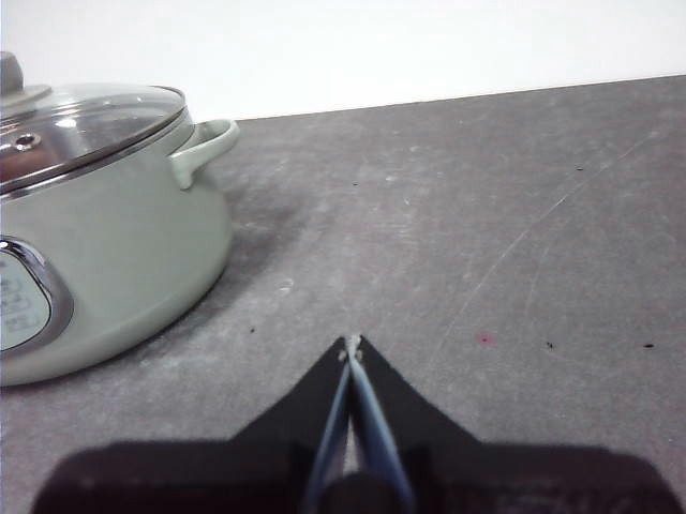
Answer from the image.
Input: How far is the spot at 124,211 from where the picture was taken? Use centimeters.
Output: 29.3 cm
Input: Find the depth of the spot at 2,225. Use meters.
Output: 0.256 m
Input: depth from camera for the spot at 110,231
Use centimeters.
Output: 28.9 cm
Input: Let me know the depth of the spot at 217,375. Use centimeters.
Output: 31.3 cm
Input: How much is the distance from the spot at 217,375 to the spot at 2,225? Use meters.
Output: 0.146 m
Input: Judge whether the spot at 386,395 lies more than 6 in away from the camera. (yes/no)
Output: no
